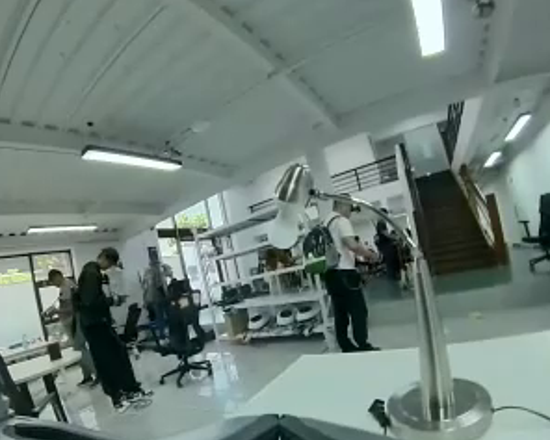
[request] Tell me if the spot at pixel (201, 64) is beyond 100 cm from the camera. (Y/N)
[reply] Y.
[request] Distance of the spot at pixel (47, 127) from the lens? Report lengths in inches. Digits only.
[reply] 98.4
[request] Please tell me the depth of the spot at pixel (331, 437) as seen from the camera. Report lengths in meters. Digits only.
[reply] 0.072
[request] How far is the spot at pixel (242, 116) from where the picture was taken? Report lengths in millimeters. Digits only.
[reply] 3422
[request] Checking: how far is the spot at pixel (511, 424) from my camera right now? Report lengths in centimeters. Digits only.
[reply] 23.3
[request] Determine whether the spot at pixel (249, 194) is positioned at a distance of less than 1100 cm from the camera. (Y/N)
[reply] Y.
